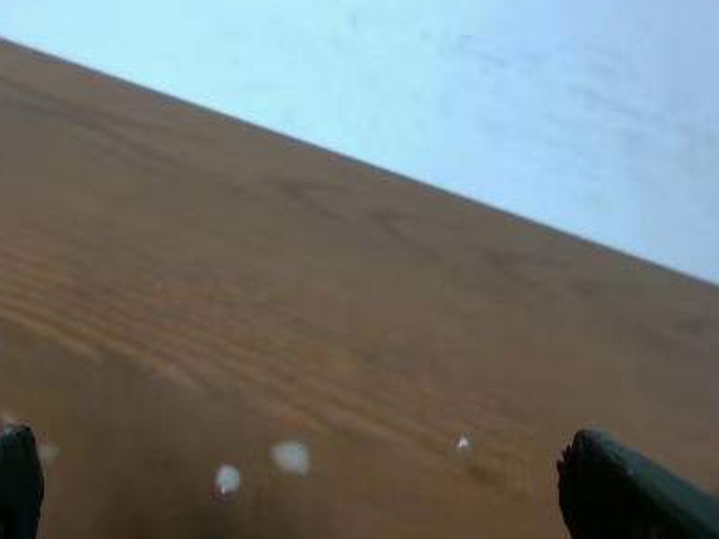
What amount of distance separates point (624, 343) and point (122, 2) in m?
0.541

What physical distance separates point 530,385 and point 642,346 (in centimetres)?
15.1

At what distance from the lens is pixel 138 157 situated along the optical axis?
1.585ft

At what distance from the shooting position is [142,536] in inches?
10.35

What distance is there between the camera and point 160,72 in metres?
0.567

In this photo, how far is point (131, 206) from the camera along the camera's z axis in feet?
1.414

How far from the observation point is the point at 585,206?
24.83 inches

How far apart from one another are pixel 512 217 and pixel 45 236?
1.464ft

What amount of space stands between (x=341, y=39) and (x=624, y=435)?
396 mm

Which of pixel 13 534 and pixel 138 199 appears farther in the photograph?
pixel 138 199

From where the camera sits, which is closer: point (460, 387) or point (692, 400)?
point (460, 387)

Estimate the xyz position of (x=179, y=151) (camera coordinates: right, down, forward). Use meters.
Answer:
(-0.159, -0.104, 0.509)

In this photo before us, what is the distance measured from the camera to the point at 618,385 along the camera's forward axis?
480 millimetres

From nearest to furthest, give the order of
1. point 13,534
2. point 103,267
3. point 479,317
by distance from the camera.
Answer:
point 13,534
point 103,267
point 479,317

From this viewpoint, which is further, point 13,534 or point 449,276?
point 449,276

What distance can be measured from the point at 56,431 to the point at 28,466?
0.224 m

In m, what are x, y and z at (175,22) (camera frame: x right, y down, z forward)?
(-0.172, -0.231, 0.537)

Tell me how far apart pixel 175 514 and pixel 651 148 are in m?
0.532

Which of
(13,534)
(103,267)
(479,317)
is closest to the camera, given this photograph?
(13,534)

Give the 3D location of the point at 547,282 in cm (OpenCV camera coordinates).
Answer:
(16.8, 1.1, 56.1)

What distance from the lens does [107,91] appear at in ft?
1.789

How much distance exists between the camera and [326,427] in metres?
0.348

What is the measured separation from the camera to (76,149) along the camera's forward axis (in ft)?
1.505
